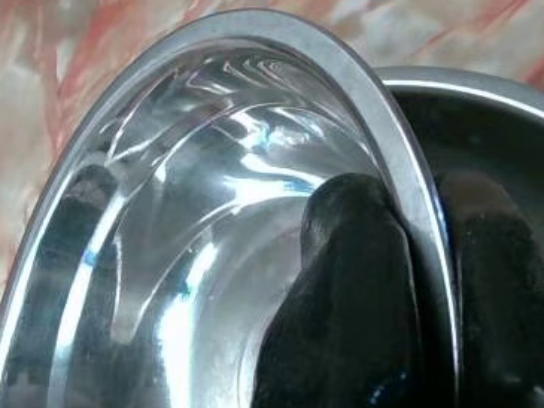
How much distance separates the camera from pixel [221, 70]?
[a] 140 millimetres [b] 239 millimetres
[a] 140 millimetres
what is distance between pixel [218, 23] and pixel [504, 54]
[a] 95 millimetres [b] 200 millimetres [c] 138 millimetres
[a] 95 millimetres
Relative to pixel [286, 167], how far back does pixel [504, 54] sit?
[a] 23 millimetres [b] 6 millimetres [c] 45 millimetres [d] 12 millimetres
[a] 23 millimetres
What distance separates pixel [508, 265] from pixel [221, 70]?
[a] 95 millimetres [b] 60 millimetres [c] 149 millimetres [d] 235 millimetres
[a] 95 millimetres
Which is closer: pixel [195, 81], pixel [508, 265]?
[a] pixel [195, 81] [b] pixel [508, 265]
[b] pixel [508, 265]
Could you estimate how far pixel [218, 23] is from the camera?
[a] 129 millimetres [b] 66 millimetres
[a] 129 millimetres
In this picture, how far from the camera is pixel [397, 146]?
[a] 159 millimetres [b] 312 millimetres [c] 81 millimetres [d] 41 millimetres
[c] 81 millimetres
